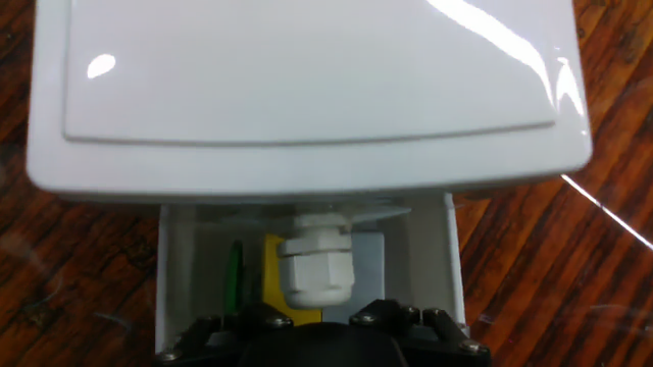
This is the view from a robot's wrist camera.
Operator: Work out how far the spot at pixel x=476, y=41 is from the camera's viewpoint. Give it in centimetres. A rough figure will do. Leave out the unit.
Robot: 14
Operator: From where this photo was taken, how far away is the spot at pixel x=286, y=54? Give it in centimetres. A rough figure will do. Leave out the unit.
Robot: 14
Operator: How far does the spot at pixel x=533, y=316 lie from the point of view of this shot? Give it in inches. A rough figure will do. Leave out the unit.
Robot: 13
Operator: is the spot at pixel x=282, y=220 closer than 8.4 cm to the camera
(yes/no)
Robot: No
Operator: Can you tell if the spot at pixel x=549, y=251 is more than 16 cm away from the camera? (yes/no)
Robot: Yes
